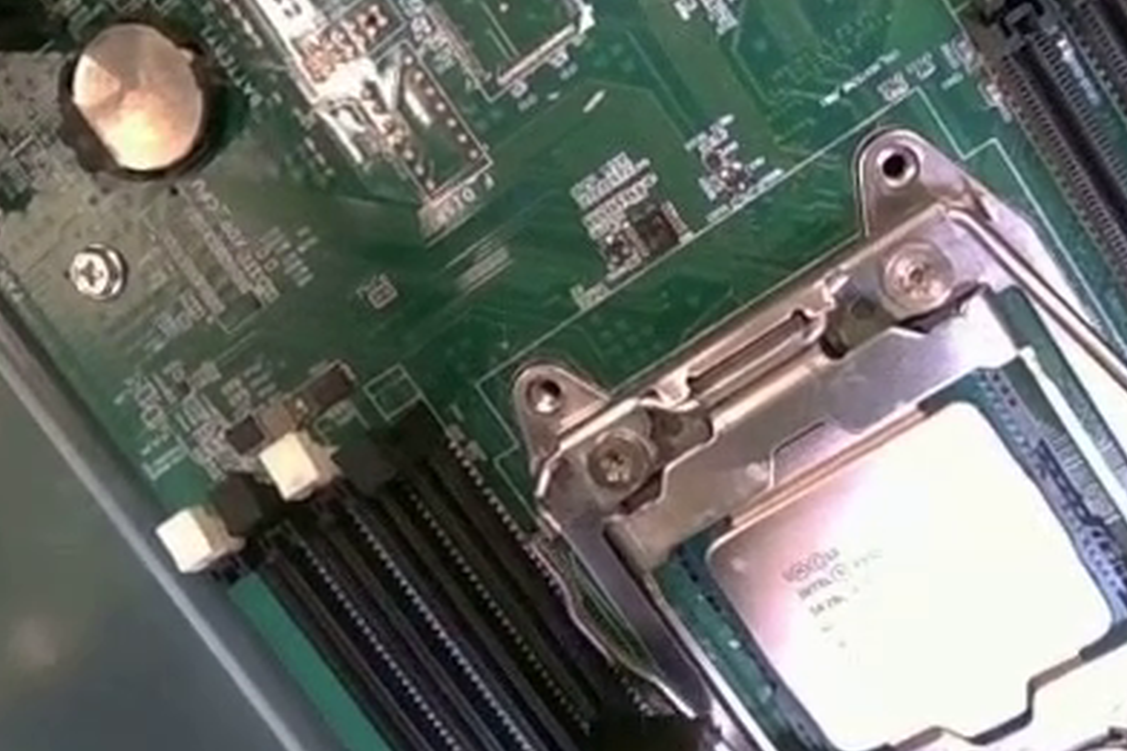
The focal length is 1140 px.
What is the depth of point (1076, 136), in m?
0.139
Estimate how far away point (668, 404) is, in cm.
15.5
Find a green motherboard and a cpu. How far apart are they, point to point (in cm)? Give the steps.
Green motherboard: at (593, 18), depth ≈ 14.8 cm
Cpu: at (932, 579), depth ≈ 15.2 cm
Difference in the image plane ≈ 8.7 cm
Depth difference = 15.2 - 14.8 = 0.4 cm
Total distance = sqrt(difference in the image plane^2 + depth difference^2) = sqrt(8.7^2 + 0.4^2) = 8.7 cm
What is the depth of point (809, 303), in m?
0.146
